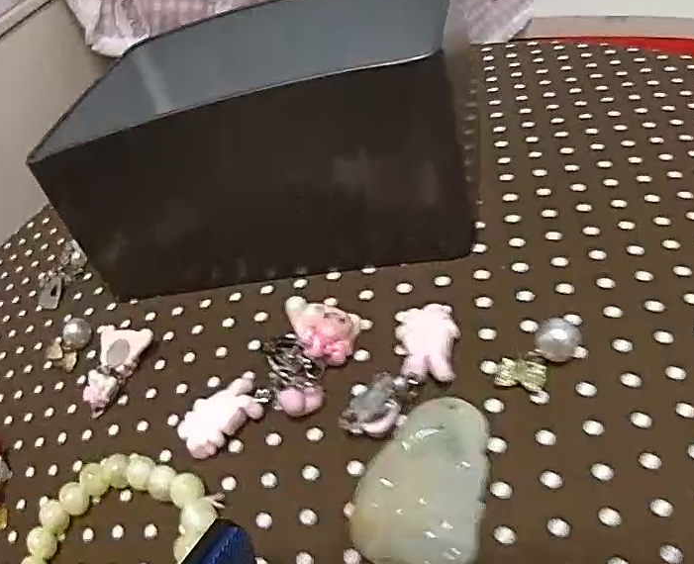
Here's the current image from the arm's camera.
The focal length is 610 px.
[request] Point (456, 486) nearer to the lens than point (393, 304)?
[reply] yes
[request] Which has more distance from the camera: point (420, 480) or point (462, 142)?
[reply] point (462, 142)
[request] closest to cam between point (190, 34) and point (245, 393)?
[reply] point (245, 393)
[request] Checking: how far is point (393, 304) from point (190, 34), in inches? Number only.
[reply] 5.8
